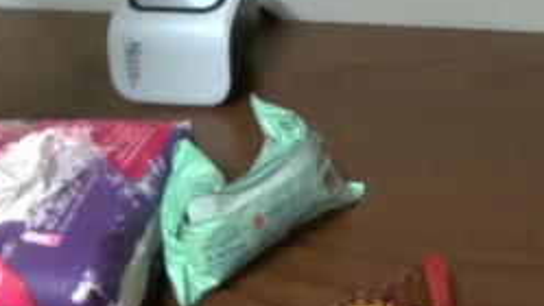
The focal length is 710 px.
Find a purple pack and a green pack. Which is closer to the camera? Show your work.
Purple pack: pixel (5, 252), depth ≈ 28.8 cm
Green pack: pixel (228, 219), depth ≈ 32.8 cm
Comparison: 28.8 < 32.8
Closer to the camera: purple pack
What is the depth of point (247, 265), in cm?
35.7
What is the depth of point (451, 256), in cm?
35.8
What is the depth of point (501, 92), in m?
0.502
